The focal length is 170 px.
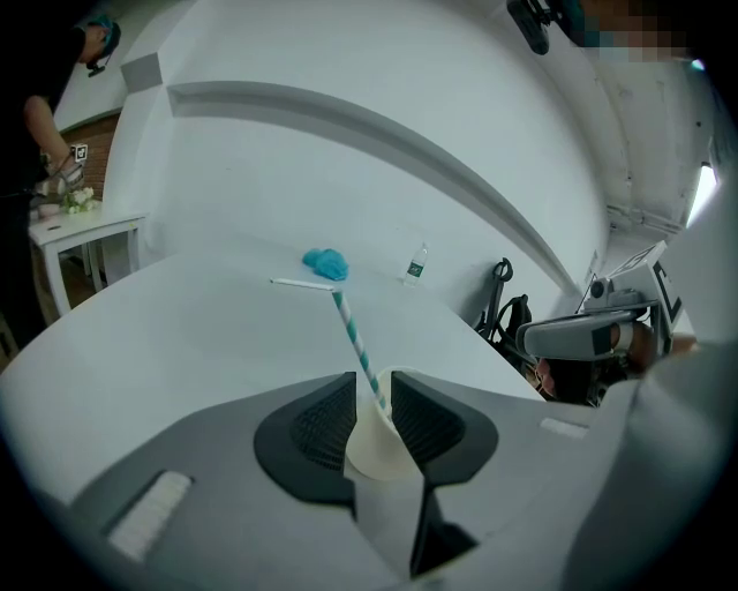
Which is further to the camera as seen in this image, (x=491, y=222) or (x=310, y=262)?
(x=491, y=222)

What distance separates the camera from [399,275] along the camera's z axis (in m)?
1.079

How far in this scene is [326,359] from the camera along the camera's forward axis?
9.98 inches

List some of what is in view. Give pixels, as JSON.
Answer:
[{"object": "straw", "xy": [349, 329]}, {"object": "cup", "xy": [375, 448]}]

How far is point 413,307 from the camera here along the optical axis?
1.938ft

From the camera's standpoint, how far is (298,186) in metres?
0.750

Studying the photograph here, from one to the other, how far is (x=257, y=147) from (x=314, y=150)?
29.3cm

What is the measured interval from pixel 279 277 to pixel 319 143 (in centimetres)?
74.3

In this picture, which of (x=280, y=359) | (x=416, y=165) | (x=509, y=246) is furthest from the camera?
(x=509, y=246)

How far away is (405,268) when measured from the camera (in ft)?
3.510

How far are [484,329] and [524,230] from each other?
36.26 inches

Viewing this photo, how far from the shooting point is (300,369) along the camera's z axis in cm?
21.7

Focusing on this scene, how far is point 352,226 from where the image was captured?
0.894 m

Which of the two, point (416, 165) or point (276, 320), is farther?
point (416, 165)

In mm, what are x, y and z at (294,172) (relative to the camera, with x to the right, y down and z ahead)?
(-378, -599, 719)

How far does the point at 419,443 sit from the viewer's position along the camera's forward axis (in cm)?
6.9

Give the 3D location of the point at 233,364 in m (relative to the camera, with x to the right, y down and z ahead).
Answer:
(-0.174, 0.090, 0.178)

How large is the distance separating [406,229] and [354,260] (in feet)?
1.156
